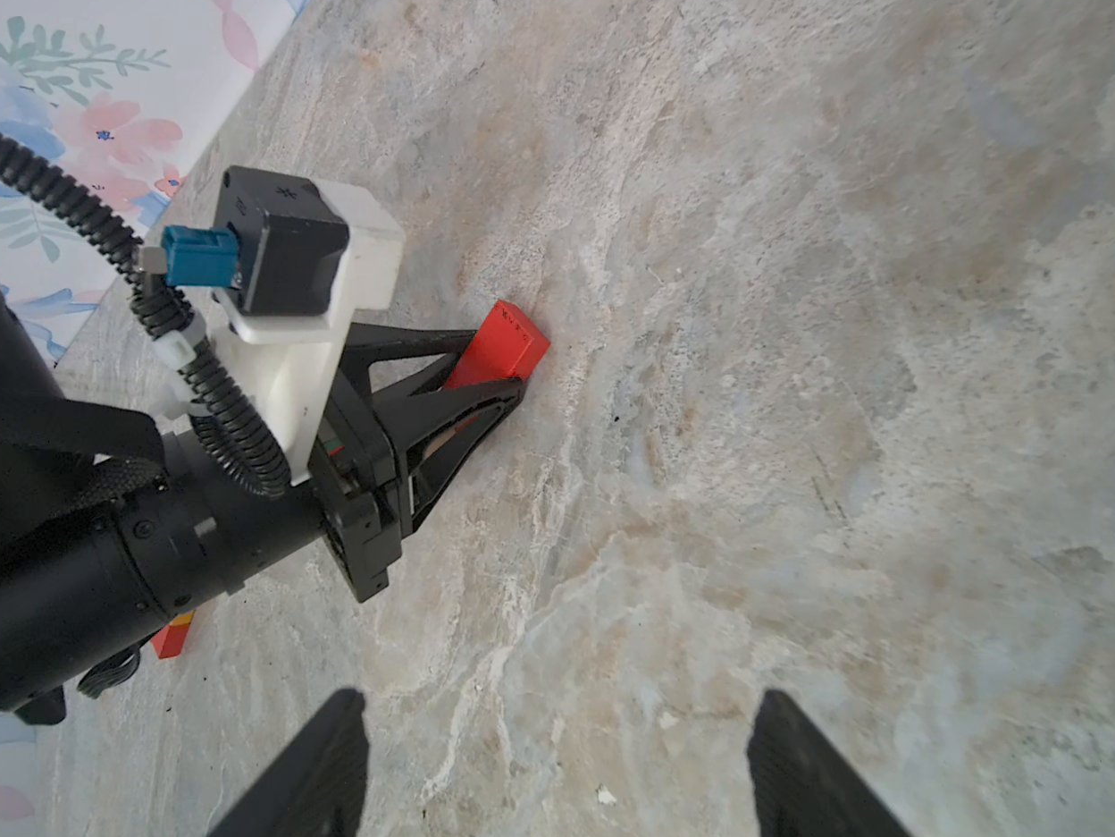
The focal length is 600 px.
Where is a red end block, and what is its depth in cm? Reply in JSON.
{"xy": [504, 352], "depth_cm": 28.5}
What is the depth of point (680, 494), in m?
0.239
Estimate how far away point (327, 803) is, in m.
0.079
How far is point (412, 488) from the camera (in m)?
0.242
